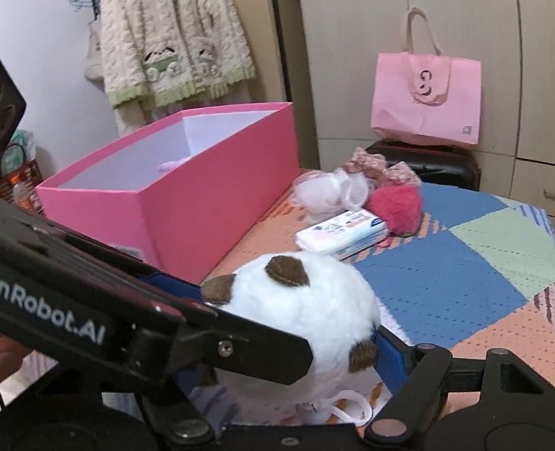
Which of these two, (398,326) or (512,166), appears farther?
(512,166)

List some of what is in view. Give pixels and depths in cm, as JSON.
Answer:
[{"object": "box", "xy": [186, 195], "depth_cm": 27.8}]

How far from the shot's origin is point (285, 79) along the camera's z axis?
913 mm

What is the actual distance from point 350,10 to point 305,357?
1105 millimetres

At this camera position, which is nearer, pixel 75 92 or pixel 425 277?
pixel 425 277

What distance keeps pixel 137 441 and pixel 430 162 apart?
93.7 centimetres

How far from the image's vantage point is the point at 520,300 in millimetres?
225

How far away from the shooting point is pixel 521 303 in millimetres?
222

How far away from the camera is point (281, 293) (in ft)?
0.390

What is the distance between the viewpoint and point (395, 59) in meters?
0.875

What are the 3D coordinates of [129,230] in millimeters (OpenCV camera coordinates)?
(-118, 2, 252)

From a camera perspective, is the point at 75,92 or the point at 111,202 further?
the point at 75,92

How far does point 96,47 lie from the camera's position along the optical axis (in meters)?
1.229

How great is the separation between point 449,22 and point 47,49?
158.5 cm

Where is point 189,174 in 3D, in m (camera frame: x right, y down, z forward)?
(-0.075, -0.044, 0.278)

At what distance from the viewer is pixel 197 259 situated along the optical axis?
0.302 metres

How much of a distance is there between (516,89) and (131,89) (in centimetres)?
117.2

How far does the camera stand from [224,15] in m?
1.056
